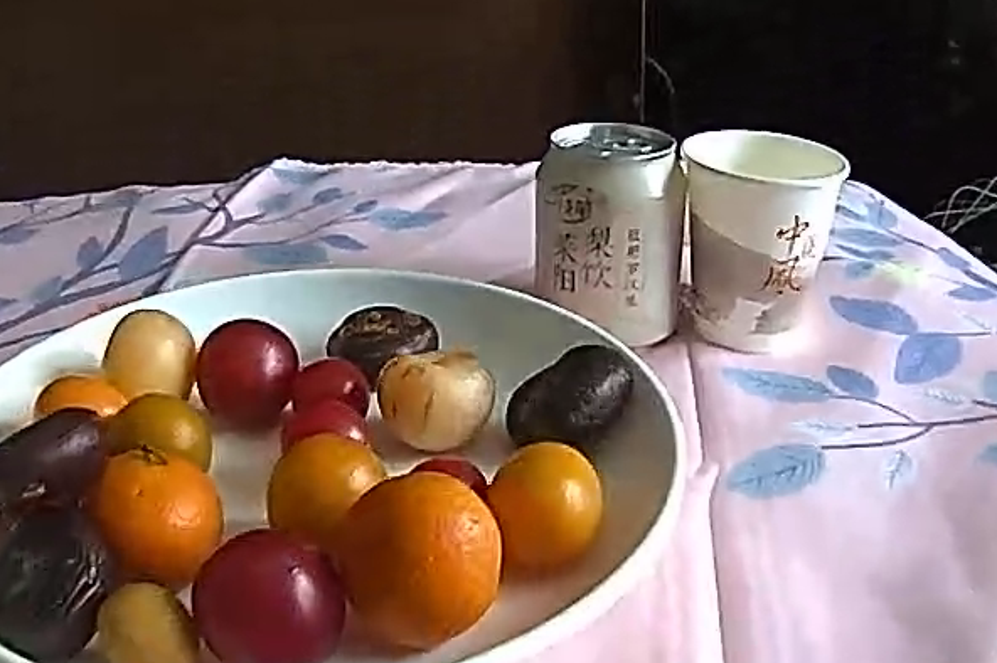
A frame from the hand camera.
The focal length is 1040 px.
[request] Would lifting the paper cup straight up in the picture leave it on the left side of the image? Answer in JSON.
[reply] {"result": "no"}
[request] Suppose the robot wants the paper cup to leave its view as fast as possible. Should it rotate the camera left or right? Answer in JSON.
[reply] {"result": "left"}
